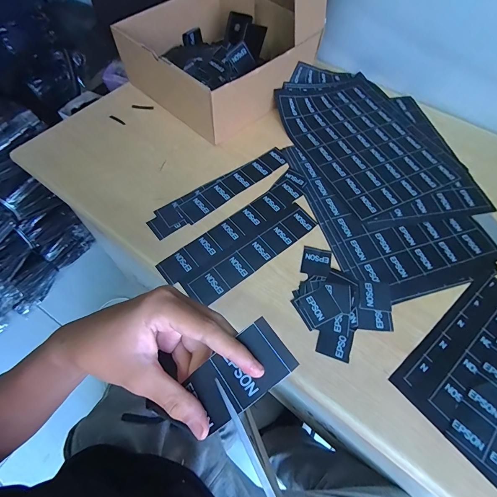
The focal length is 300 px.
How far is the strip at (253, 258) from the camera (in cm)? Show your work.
Edge pixels: (189, 296), (305, 212)
Actual span ≈ 19.9 cm
Span in pixels = √((305 − 189)² + (296 − 212)²) = 143 px
Distance from the camera = focal length × actual span / span in pixels = 300 × 19.9 / 143 = 41.7 cm
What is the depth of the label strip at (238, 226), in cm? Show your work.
Edge pixels: (164, 278), (303, 178)
Actual span ≈ 25.2 cm
Span in pixels = √((303 − 164)² + (278 − 178)²) = 171 px
Distance from the camera = focal length × actual span / span in pixels = 300 × 25.2 / 171 = 44.2 cm
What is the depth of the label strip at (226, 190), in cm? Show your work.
Edge pixels: (181, 214), (280, 150)
Actual span ≈ 18.7 cm
Span in pixels = √((280 − 181)² + (214 − 150)²) = 118 px
Distance from the camera = focal length × actual span / span in pixels = 300 × 18.7 / 118 = 47.5 cm
